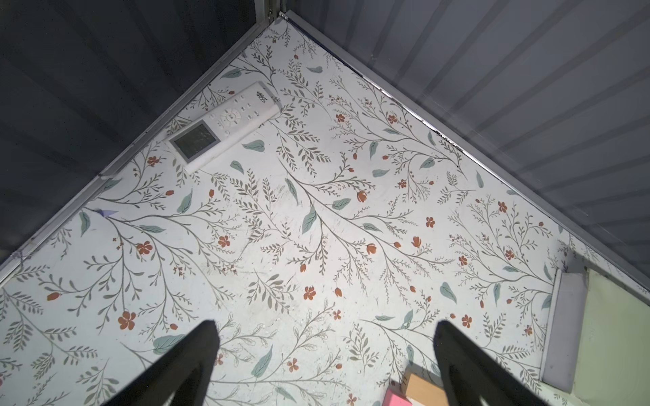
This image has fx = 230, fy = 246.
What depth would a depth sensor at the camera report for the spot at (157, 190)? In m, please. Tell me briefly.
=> About 0.294 meters from the camera.
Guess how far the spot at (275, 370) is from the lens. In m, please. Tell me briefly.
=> 0.272 meters.
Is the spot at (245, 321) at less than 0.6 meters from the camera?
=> yep
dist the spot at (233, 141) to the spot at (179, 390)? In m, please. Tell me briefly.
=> approx 0.289 meters
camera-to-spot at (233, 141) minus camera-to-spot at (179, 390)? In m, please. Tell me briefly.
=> 0.242 meters.
